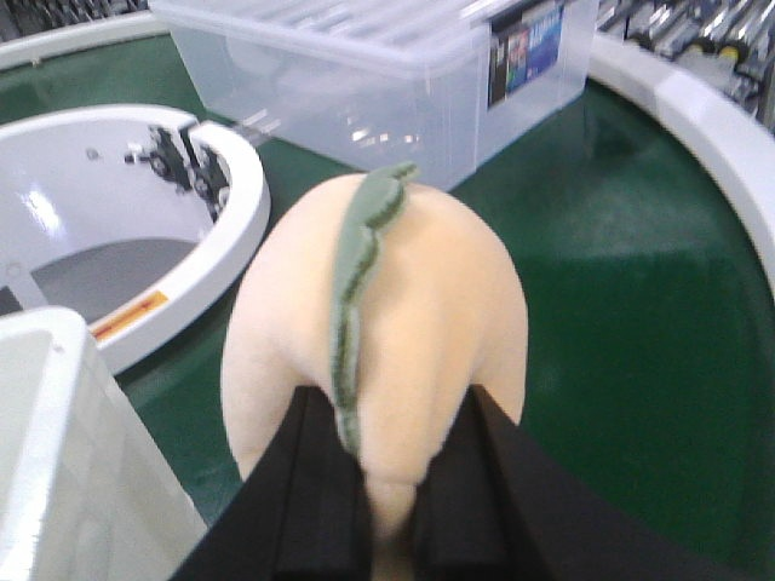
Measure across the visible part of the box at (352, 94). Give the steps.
Physical span ≈ 56.8 cm
Endpoints: (200, 94), (578, 94)
Apparent span = 578 - 200 = 378 px
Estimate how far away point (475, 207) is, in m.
0.65
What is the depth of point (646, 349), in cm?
48.0
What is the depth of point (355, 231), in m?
0.11
